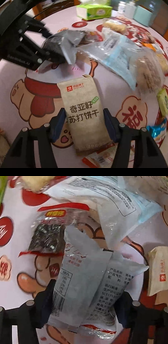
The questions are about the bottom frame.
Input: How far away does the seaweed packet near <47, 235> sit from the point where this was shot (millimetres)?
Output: 126 millimetres.
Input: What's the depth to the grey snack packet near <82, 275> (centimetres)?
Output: 8.1 centimetres.
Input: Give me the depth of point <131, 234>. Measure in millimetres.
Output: 145 millimetres.
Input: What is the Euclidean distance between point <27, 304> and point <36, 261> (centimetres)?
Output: 7.9 centimetres.
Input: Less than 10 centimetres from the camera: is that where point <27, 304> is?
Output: Yes.
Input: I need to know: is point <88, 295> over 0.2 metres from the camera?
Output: No.
